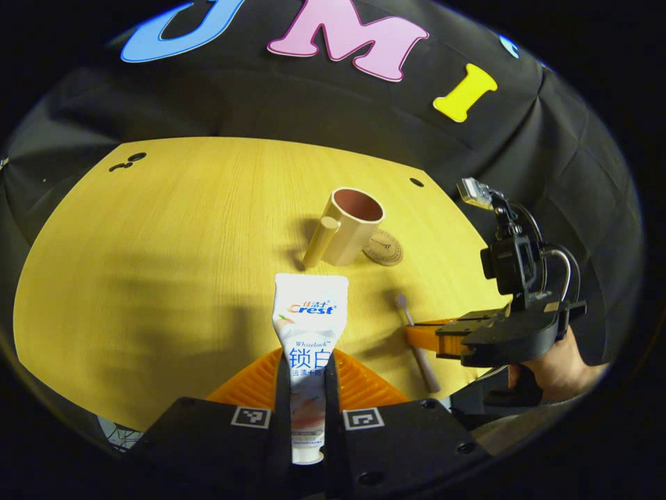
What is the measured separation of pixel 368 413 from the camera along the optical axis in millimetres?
64

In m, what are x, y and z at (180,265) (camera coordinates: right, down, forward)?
(-0.206, 0.023, 0.250)

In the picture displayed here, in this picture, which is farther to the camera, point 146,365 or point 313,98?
point 313,98

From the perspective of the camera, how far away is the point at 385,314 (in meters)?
0.316

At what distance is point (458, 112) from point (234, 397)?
866mm

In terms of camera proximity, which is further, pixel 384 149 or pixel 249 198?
pixel 384 149

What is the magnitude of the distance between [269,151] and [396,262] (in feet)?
1.473

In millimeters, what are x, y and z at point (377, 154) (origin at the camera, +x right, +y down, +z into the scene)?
(156, -367, 684)

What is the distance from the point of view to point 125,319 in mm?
170

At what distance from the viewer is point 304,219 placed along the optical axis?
15.33 inches

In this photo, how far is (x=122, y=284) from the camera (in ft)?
0.634

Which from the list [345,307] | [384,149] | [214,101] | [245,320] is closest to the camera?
[345,307]

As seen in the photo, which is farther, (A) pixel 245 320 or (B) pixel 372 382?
(A) pixel 245 320

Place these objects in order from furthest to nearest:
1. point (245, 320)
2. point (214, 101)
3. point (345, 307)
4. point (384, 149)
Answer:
point (384, 149), point (214, 101), point (245, 320), point (345, 307)

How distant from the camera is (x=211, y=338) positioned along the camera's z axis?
0.686 feet

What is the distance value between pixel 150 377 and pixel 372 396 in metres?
0.243

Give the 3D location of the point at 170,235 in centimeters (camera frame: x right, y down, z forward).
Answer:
(-24.5, -2.8, 27.1)

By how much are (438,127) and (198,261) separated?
78.2 centimetres

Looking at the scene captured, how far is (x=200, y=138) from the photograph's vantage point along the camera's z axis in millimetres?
475

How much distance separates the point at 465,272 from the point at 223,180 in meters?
0.576

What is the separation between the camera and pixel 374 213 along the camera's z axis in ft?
1.062

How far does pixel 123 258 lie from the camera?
21.3 cm

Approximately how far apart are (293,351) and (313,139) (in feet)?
2.100
